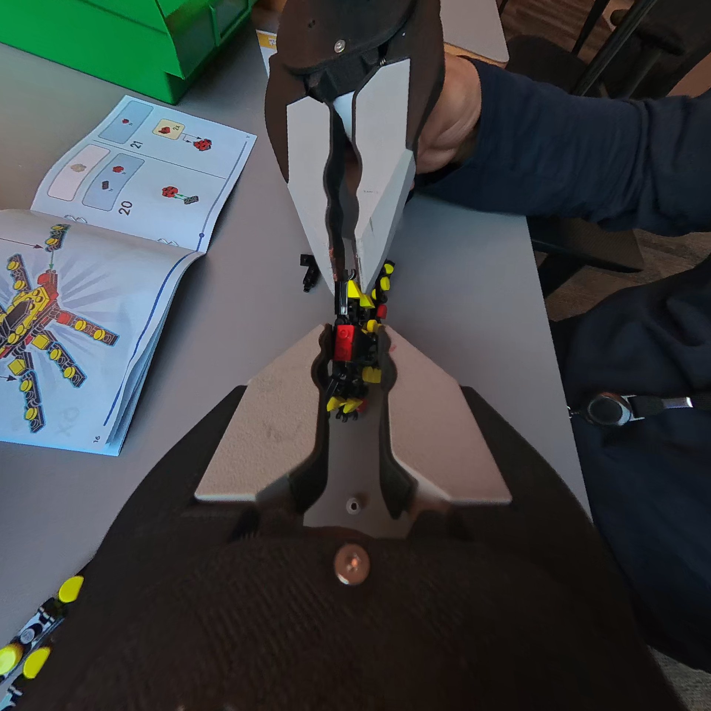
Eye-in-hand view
With the surface at (11, 245) set to zero depth, the surface at (597, 197) sits at 5 inches.
With the surface at (104, 149) set to zero depth, the surface at (570, 56) sits at 39 inches.
With the surface at (246, 431) set to zero depth, the surface at (683, 26) sits at 31 inches.
From the viewpoint of this photo, the surface at (669, 248) is 65 inches away.
The direct distance between the surface at (669, 248) and the surface at (246, 431) works out to 96 inches.
The segment joining the surface at (683, 26) and the surface at (570, 56) has a length of 17 inches.
